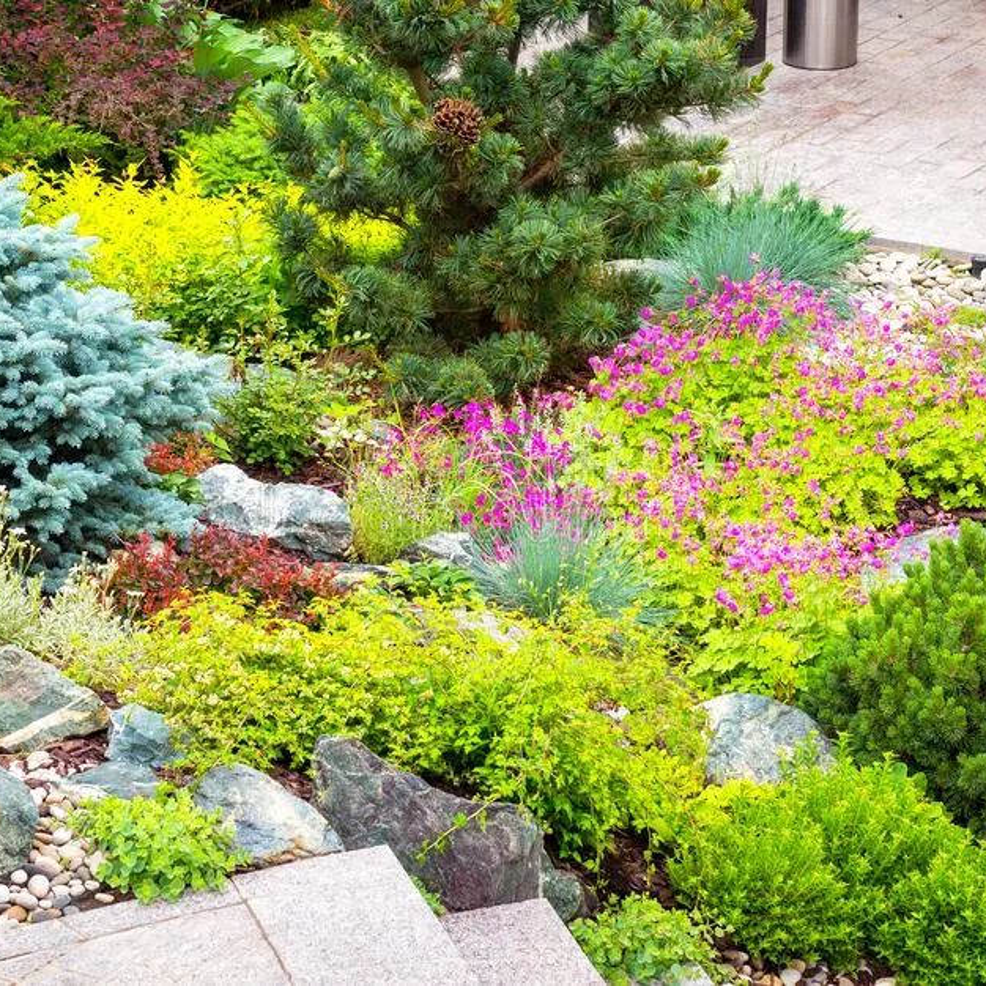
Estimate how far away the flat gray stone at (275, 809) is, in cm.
445.3
